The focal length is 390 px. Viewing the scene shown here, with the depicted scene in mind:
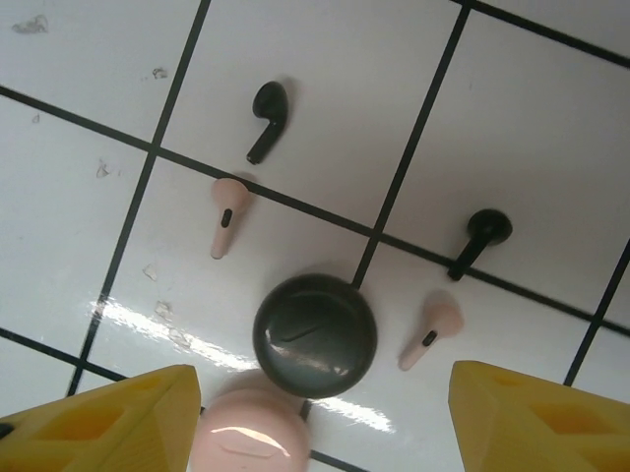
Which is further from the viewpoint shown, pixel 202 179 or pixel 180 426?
pixel 202 179

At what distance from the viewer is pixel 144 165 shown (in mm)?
163

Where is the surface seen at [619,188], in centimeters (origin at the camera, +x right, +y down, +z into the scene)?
(12.5, -2.1, 15.7)

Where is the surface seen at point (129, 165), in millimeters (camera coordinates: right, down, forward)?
(-78, -31, 163)

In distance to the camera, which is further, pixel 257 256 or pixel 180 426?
pixel 257 256

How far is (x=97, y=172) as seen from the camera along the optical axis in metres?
0.164

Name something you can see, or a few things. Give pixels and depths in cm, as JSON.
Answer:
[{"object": "round pink case", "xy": [254, 433], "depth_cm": 15.2}, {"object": "round dark charging case", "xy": [315, 334], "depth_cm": 14.9}]

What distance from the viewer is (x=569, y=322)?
0.532 feet

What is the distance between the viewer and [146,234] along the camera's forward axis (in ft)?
0.543

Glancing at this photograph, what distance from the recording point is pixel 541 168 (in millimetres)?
158

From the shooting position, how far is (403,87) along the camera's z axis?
157 millimetres

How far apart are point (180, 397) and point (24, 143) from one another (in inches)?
5.75

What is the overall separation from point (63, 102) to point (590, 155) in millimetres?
219

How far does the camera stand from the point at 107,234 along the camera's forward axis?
166mm

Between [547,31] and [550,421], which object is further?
[547,31]

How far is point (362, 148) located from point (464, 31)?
0.061 metres

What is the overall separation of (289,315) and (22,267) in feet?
0.398

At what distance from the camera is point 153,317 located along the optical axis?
16.8 centimetres
